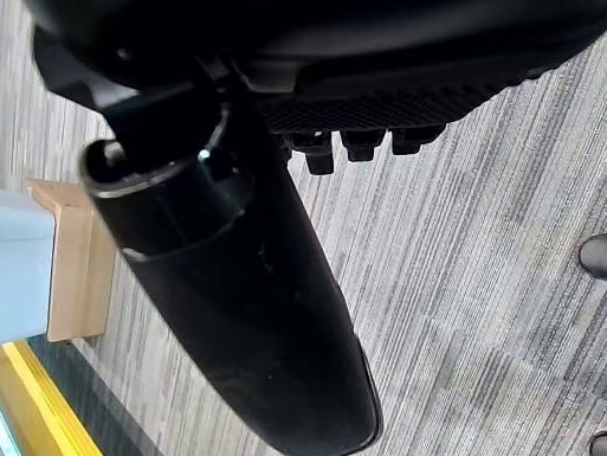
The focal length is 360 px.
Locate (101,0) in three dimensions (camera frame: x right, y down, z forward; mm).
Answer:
(-24, -27, 45)

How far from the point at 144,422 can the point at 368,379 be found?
1450 millimetres

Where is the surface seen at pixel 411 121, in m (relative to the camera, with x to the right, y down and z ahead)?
(0.022, -0.022, 0.074)

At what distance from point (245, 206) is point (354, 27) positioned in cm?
3.2

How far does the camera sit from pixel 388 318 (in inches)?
27.03

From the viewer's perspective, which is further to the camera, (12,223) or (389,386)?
(12,223)

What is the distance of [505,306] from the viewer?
1.847ft

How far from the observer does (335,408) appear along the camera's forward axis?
0.09 metres

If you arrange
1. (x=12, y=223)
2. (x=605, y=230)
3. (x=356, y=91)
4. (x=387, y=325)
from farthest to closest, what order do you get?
(x=12, y=223) > (x=387, y=325) > (x=605, y=230) > (x=356, y=91)

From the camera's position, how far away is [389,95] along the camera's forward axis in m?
0.06

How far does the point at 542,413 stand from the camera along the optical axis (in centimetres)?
52.8

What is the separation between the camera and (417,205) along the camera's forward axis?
66.2cm

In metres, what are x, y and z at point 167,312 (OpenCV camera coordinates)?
(-0.028, 0.017, 0.073)

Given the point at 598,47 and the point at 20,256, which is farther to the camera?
the point at 20,256

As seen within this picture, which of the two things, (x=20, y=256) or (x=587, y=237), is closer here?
(x=587, y=237)

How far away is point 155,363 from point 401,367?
91.5 cm

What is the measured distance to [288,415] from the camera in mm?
85

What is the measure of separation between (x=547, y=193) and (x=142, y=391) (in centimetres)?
136.4

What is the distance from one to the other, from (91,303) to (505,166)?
4.670 feet

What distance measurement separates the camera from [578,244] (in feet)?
1.69

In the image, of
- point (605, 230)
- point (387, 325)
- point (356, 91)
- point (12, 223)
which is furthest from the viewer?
point (12, 223)

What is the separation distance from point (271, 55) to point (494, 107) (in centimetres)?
65.6

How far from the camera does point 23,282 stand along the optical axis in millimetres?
1195
